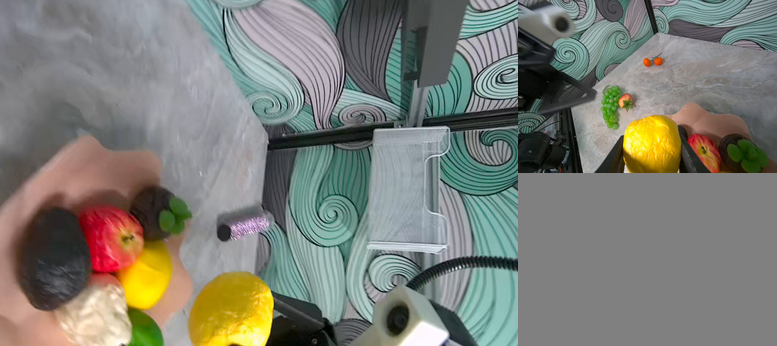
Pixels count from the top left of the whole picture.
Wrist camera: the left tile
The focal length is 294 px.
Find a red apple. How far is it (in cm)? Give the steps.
Pixel: (111, 243)
Endpoints: (105, 205), (123, 268)
Size in the image = sqrt((123 - 105)^2 + (268 - 205)^2) = 66 px
True size: about 6.2 cm
Distance = focal length * true size / size in the image = 294 * 6.2 / 66 = 27.6 cm
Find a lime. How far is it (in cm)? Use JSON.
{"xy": [144, 343], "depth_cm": 30.4}
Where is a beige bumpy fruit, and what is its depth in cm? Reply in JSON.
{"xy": [94, 317], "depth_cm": 26.8}
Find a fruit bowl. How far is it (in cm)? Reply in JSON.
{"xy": [85, 161], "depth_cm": 28.7}
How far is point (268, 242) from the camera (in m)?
0.875
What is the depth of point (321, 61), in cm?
64.2
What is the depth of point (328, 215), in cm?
82.1
